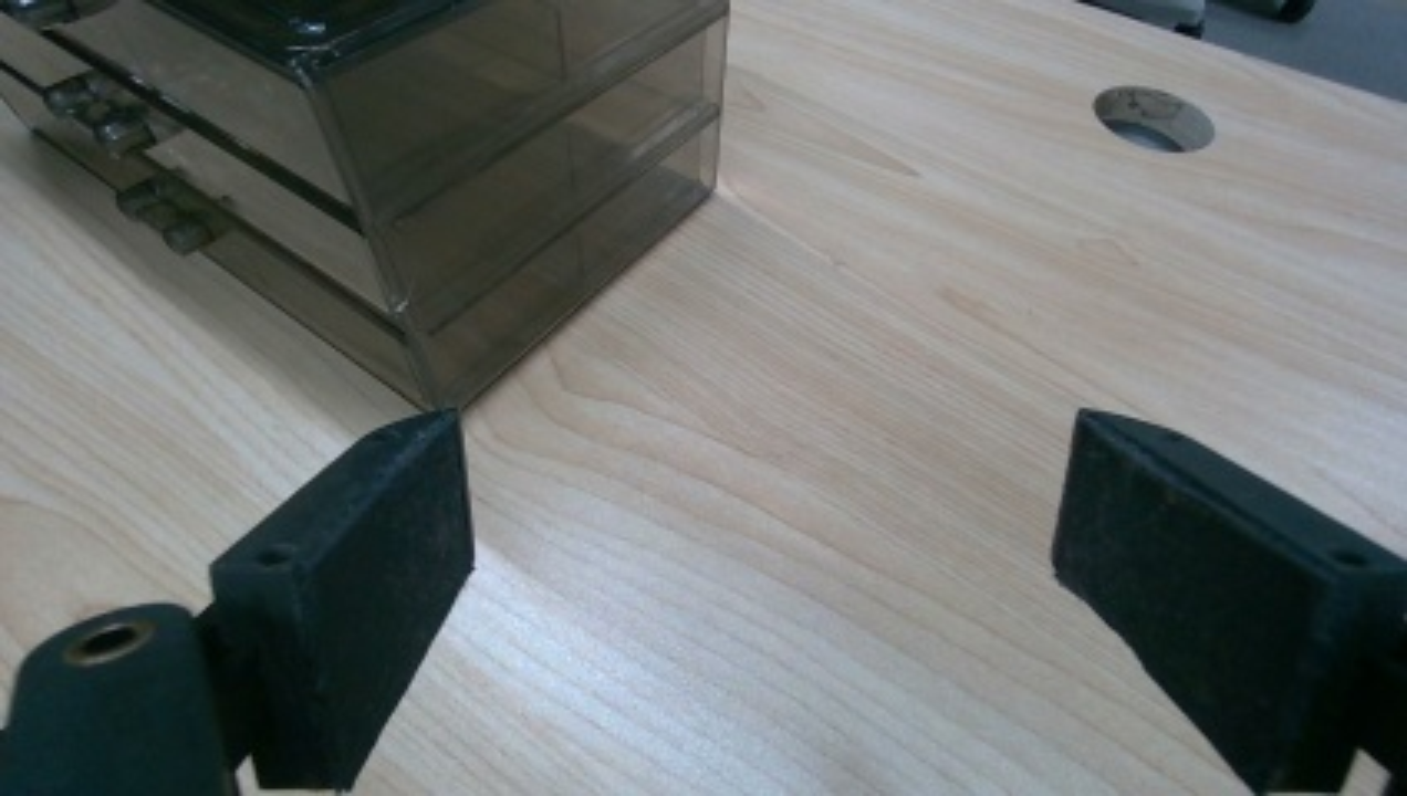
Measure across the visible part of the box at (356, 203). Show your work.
Physical size ≈ 18.4 cm
Edge pixels: (117, 203), (701, 203)
Size in the image = 701 - 117 = 584 px
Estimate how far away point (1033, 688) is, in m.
0.17
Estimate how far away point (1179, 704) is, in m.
0.08
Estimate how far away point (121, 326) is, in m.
0.22
